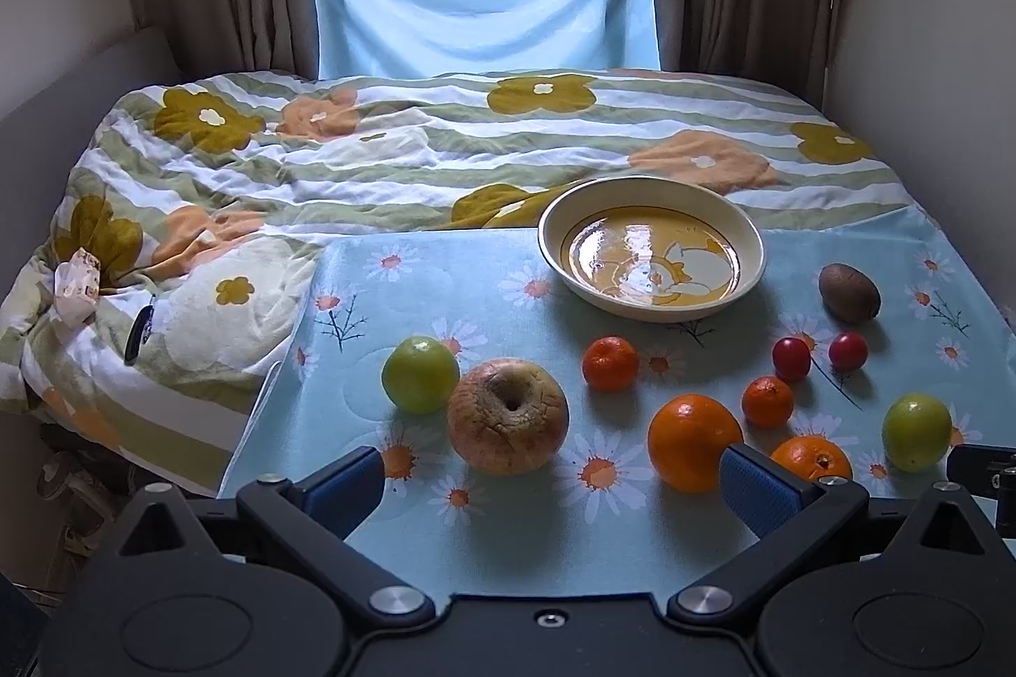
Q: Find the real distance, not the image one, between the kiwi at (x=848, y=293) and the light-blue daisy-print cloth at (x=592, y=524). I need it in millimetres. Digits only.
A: 287
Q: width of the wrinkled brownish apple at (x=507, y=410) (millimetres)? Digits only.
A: 69
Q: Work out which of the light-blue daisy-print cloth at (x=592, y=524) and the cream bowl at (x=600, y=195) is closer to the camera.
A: light-blue daisy-print cloth
